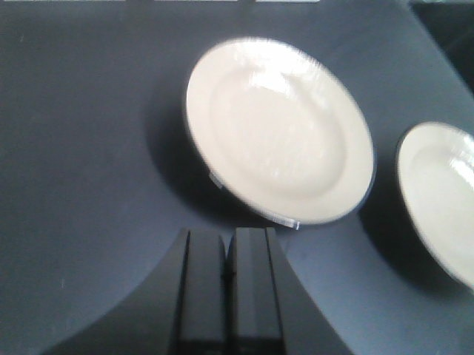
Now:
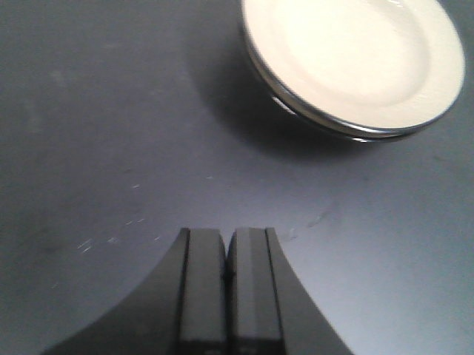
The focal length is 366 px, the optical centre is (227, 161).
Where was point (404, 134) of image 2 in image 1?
[337, 220]
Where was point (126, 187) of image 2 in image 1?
[48, 287]
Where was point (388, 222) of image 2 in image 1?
[322, 300]
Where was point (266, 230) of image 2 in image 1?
on the gripper
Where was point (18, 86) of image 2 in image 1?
out of view
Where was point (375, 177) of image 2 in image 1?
[309, 254]
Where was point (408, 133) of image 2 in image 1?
[340, 219]
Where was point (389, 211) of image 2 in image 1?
[322, 288]
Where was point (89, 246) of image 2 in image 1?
out of view
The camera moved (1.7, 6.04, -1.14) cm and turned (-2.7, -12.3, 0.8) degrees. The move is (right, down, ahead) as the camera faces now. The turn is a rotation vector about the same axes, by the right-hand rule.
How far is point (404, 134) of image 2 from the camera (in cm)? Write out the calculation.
In image 1: (337, 220)
Lens distortion: small
Corrected for the turn = (337, 220) rotated by (2.7, 12.3, -0.8) degrees = (430, 205)
Disparity in y = 205 - 134 = 71 px
Pixels from centre = 205 - 161 = 44 px
Depth = (focal length * move down - pixels from centre * move ahead) / disparity = (366 * 6.04 - 44 * (-1.14)) / 71 = (2210.64 - (-50.16)) / 71 = 2260.8 / 71 = 31.8 cm
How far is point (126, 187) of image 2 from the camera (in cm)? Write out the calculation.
In image 1: (48, 287)
Lens distortion: small
Corrected for the turn = (48, 287) rotated by (2.7, 12.3, -0.8) degrees = (141, 261)
Disparity in y = 261 - 187 = 74 px
Pixels from centre = 261 - 161 = 100 px
Depth = (focal length * move down - pixels from centre * move ahead) / disparity = (366 * 6.04 - 100 * (-1.14)) / 74 = (2210.64 - (-114)) / 74 = 2324.64 / 74 = 31.4 cm
